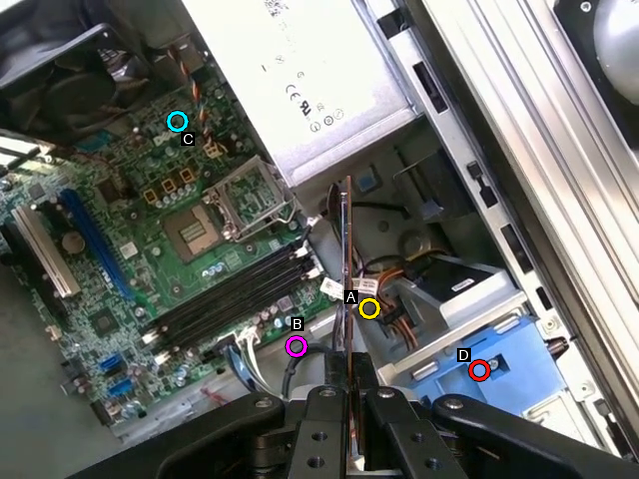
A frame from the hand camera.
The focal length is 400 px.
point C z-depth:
34 centimetres.
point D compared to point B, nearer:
Point D.
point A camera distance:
35 centimetres.
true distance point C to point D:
30 centimetres.
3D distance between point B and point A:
8 centimetres.
